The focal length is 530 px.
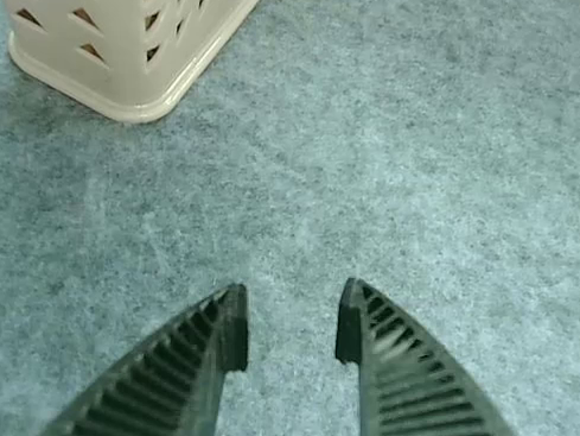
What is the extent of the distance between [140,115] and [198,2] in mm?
48

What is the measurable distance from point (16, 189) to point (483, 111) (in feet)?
0.647

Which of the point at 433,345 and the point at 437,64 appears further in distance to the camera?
the point at 437,64

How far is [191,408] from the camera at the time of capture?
9.1 centimetres

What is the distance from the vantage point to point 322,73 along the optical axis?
9.32 inches

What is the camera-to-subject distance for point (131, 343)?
6.82 inches

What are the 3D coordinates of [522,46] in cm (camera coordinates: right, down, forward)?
(11.8, -8.7, 26.9)

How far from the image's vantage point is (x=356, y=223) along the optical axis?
20.6cm

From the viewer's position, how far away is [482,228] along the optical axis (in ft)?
0.710

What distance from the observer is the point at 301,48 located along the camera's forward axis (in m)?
0.241

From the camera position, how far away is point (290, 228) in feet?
0.656

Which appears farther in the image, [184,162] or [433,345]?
[184,162]

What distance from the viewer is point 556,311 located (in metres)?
0.207

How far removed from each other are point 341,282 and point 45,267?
10.1cm

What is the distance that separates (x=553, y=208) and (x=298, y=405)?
0.137m

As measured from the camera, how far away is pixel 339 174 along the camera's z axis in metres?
0.215

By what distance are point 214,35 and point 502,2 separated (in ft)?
0.527

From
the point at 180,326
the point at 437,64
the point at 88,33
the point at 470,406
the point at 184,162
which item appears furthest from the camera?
the point at 437,64

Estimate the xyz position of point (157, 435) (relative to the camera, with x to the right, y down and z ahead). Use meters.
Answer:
(-0.020, 0.033, 0.084)

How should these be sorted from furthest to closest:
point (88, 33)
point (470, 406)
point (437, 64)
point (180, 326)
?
point (437, 64) > point (88, 33) > point (180, 326) > point (470, 406)

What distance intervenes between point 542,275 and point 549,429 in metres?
0.057

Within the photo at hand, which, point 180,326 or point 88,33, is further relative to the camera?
point 88,33

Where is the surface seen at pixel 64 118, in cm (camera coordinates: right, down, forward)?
(-8.6, -3.8, 20.4)
